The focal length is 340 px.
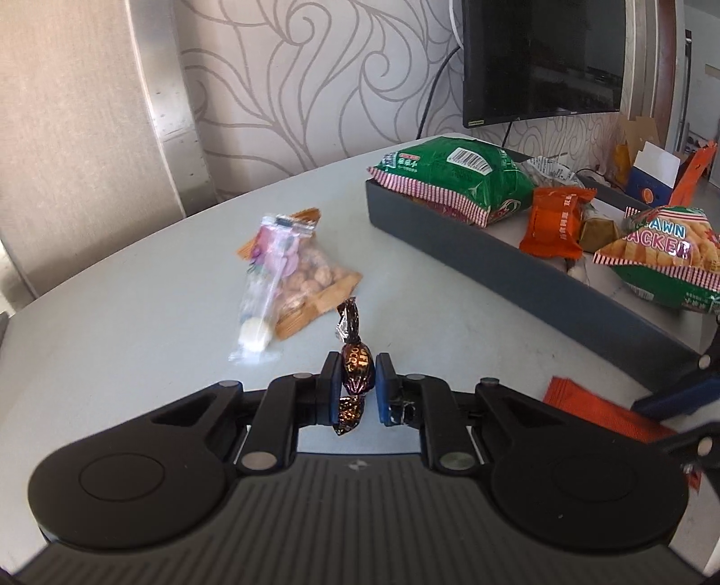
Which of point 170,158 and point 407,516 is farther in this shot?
point 170,158

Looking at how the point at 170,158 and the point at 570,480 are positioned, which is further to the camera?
the point at 170,158

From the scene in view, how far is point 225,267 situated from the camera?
0.275m

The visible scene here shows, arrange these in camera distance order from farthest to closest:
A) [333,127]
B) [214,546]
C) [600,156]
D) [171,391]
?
[600,156] → [333,127] → [171,391] → [214,546]

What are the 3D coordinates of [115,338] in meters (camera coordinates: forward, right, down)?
(0.220, -0.199, 0.044)

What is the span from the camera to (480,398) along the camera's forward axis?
0.089 m

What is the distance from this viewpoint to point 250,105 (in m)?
0.433

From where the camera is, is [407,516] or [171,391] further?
[171,391]

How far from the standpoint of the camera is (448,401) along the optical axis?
8.7 cm

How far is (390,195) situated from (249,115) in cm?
32.3

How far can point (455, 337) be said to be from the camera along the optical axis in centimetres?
19.6

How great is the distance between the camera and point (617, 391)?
14.6cm

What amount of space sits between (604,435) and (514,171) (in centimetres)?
22.9

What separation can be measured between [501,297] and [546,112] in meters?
0.707

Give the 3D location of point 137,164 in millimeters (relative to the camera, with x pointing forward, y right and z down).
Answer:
(346, -285, -154)

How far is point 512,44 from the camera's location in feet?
1.607

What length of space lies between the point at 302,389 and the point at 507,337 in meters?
0.137

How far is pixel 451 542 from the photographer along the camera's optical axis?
3.9cm

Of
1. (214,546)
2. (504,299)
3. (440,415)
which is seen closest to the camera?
(214,546)

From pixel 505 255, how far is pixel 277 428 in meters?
0.172

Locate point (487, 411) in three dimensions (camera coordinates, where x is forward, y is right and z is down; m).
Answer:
(0.082, 0.034, 0.034)

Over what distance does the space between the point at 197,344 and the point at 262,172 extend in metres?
0.369

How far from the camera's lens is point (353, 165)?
0.420 meters
